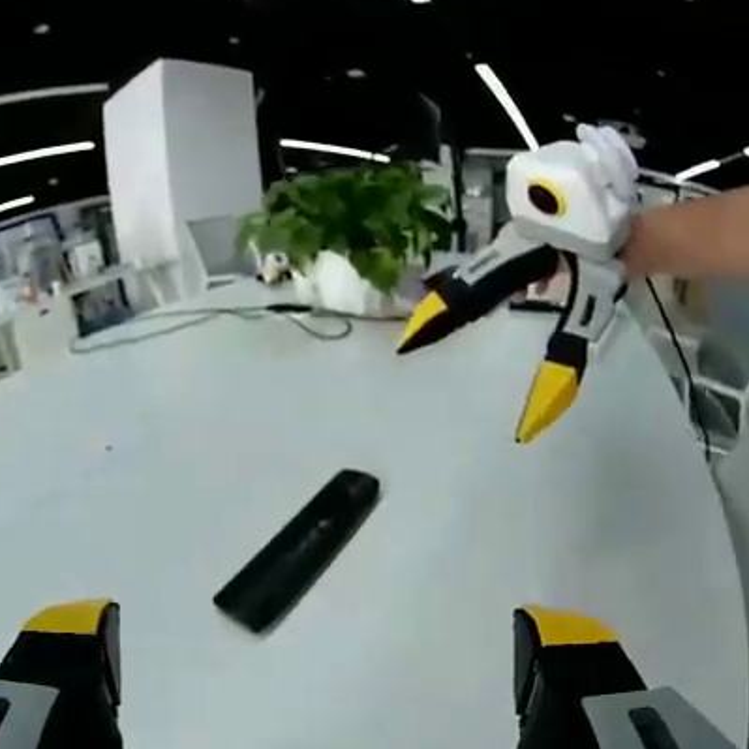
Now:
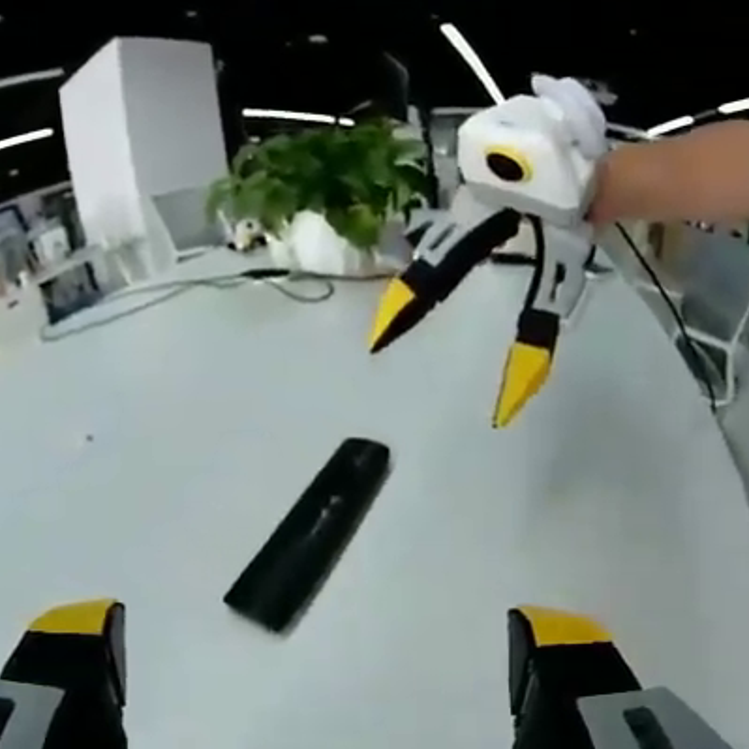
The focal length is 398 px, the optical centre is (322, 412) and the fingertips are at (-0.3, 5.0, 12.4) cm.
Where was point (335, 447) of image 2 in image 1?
[331, 476]
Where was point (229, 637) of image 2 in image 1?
[218, 637]
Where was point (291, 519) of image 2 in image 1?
[285, 534]
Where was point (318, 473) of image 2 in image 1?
[314, 496]
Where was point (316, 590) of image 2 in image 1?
[298, 598]
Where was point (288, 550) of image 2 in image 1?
[276, 562]
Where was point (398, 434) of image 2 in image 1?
[397, 464]
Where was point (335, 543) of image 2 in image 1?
[321, 559]
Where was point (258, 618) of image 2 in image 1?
[242, 619]
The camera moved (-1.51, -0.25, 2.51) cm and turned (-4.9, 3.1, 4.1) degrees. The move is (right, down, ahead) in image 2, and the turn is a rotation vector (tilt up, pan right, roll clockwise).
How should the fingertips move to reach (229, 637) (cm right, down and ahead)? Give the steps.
Match in image 1: (218, 637)
Lens distortion: too large to triangulate
Depth ≈ 18.0 cm
Right of the camera ≈ -4.8 cm
Down from the camera ≈ 11.7 cm
From the fingertips = (right, down, depth) - fingertips = (-4.8, 11.7, 18.0) - (-0.3, 5.0, 12.4) = (-4.5, 6.7, 5.6) cm
Between the fingers? no
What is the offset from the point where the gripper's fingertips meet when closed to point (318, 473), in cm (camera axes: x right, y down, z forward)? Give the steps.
Match in image 1: (314, 496)
Lens distortion: small
Without the rotation = (314, 496) rotated by (4.9, -3.1, -4.1) degrees = (297, 462)
Parallax in x = 297 - 318 = -21 px
Pixels from centre = 297 - 322 = -25 px
Depth = (focal length × move right - pixels from centre × move ahead) / parallax = (398 × (-1.51) - (-25) × 2.51) / (-21) = (-600.98 - (-62.75)) / (-21) = -538.23 / (-21) = 25.6 cm
Right of the camera = (x - centre x) × depth / focal length = (318 - 322) × 25.6 / 398 = -0.3 cm
Down from the camera = (y - centre y) × depth / focal length = (473 - 412) × 25.6 / 398 = 3.9 cm
From the fingertips = (right, down, depth) - fingertips = (-0.3, 3.9, 25.6) - (-0.3, 5.0, 12.4) = (0.0, -1.1, 13.2) cm
Between the fingers? no
